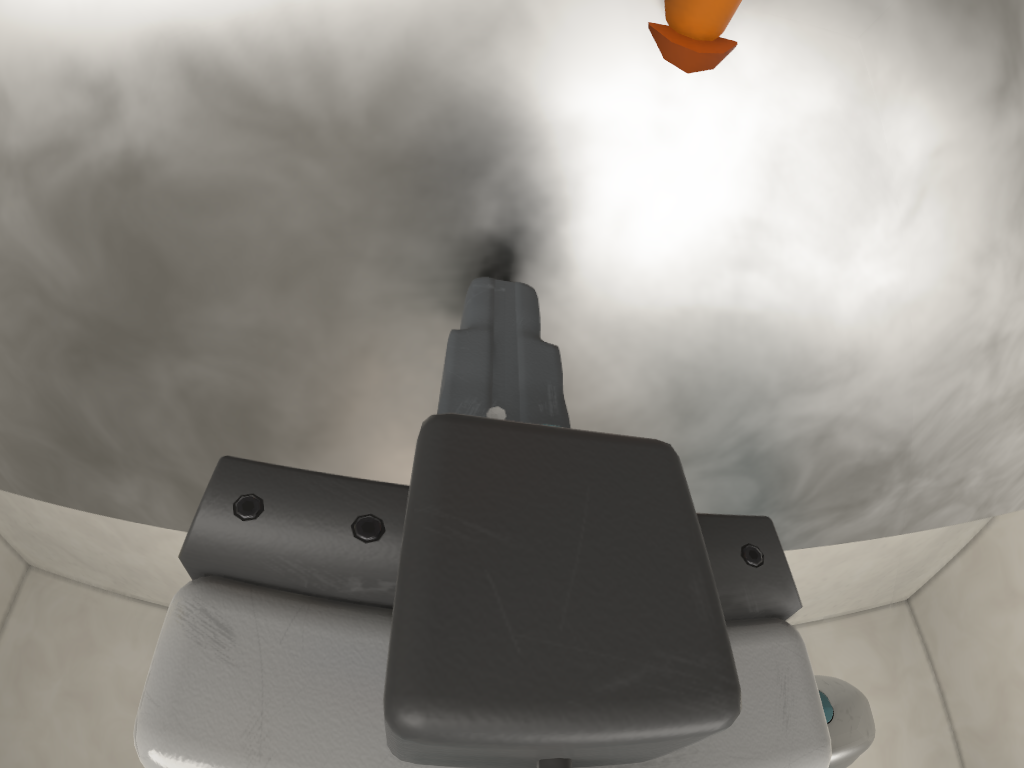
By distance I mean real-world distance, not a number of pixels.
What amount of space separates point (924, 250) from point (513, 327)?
16.7cm

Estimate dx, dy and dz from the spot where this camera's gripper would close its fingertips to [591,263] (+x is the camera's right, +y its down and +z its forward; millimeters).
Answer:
(30, -18, 2)

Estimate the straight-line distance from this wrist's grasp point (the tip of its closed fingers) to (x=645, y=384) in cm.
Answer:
6.9

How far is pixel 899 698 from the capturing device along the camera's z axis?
215.1 centimetres

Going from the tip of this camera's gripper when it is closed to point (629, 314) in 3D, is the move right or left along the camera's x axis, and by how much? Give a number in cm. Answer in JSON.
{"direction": "right", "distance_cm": 4.5}

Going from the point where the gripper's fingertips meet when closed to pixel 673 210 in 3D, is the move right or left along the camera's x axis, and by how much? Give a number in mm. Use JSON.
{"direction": "right", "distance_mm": 55}

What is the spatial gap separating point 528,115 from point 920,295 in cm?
17.3

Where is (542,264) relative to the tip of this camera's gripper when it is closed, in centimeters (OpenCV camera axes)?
(1.4, -1.8, 0.2)

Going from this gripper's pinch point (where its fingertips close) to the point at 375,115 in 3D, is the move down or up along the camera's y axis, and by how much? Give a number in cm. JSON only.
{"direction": "up", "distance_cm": 5.5}

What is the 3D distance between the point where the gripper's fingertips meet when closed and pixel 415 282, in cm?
3.0

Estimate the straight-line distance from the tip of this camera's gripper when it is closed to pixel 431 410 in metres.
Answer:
0.06

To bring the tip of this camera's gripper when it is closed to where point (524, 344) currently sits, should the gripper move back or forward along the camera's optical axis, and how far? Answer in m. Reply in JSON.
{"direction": "back", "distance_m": 0.034}

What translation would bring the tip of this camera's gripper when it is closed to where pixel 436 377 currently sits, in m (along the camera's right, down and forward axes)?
(-0.023, 0.018, 0.031)

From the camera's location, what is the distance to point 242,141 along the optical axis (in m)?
0.13

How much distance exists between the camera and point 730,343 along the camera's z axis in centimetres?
17.9

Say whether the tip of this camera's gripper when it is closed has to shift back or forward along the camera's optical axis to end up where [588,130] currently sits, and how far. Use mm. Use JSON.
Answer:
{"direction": "back", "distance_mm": 26}

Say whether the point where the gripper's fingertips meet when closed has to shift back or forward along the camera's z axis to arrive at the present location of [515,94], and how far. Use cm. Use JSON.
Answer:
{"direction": "back", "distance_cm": 3.3}

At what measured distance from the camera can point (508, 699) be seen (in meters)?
0.03

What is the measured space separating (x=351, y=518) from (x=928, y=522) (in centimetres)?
41.2

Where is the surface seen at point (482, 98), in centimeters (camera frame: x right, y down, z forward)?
(-0.8, -7.8, 12.4)
